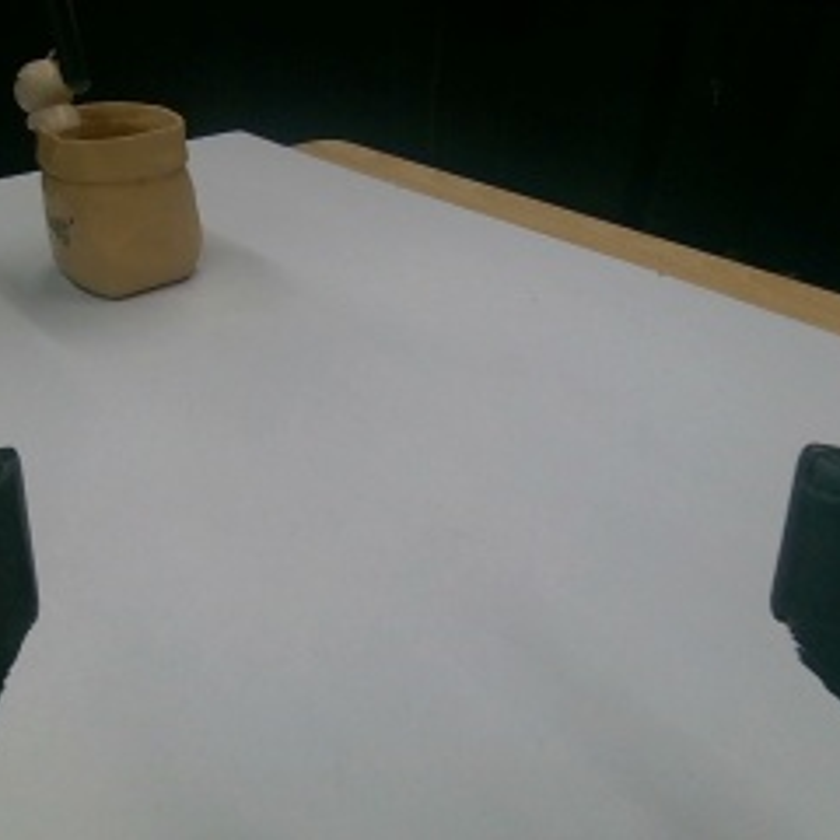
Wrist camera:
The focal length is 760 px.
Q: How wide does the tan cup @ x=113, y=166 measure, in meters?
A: 0.070 m
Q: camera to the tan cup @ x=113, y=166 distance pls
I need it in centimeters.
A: 34.4 cm
